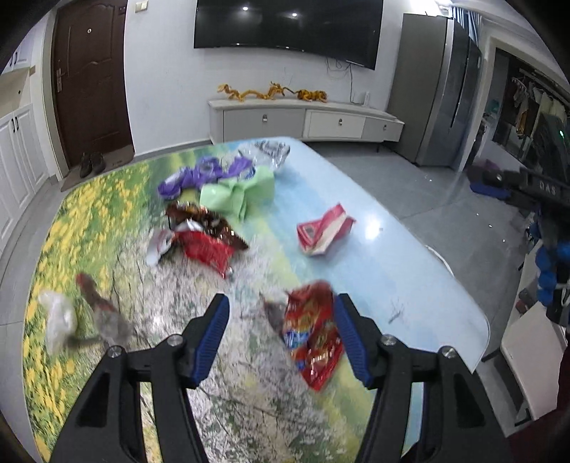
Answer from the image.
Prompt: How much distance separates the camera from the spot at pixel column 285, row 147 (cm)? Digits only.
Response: 33.7

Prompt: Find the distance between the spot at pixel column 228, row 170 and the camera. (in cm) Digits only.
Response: 30.9

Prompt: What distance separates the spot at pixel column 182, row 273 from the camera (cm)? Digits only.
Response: 21.3

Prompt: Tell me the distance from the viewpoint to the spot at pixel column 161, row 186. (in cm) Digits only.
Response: 28.7

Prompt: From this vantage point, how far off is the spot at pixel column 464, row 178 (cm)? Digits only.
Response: 202.3

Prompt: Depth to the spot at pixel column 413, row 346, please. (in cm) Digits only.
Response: 17.1

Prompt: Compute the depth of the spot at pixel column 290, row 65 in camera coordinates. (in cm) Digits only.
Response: 129.2

